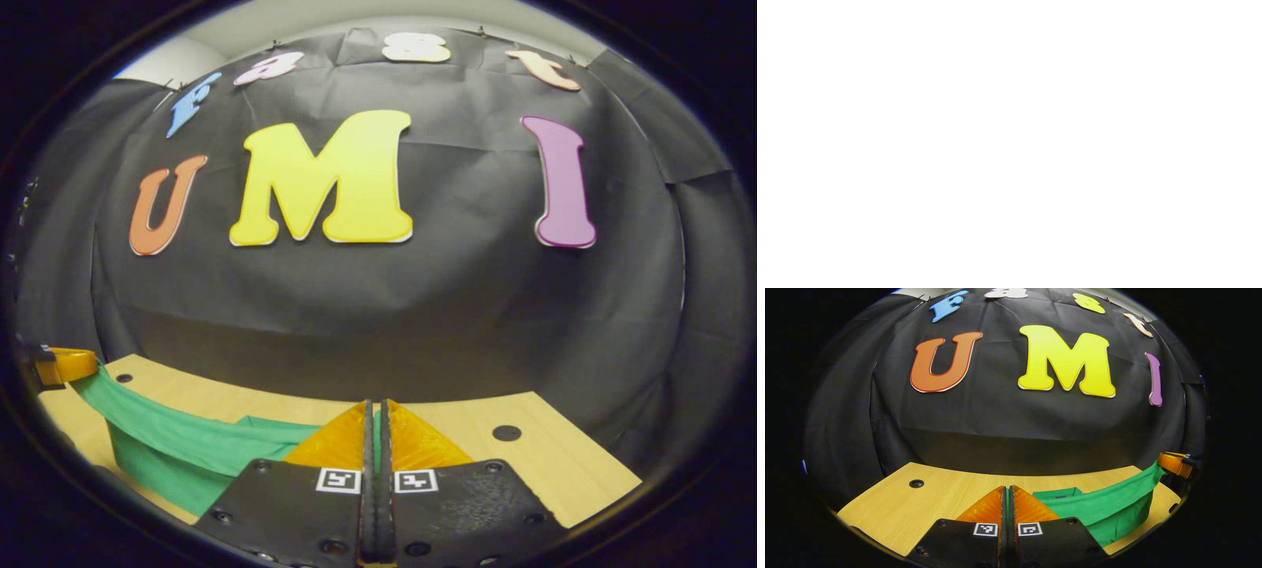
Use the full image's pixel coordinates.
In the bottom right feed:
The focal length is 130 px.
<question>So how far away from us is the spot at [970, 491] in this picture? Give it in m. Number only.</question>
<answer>0.31</answer>
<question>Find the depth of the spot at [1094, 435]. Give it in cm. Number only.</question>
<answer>35</answer>
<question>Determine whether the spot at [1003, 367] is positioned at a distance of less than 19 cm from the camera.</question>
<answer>Nope</answer>
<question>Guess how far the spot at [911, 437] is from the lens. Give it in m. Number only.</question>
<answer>0.36</answer>
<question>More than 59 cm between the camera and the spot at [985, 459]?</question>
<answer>Nope</answer>
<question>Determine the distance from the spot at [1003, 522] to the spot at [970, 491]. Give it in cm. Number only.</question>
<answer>30</answer>
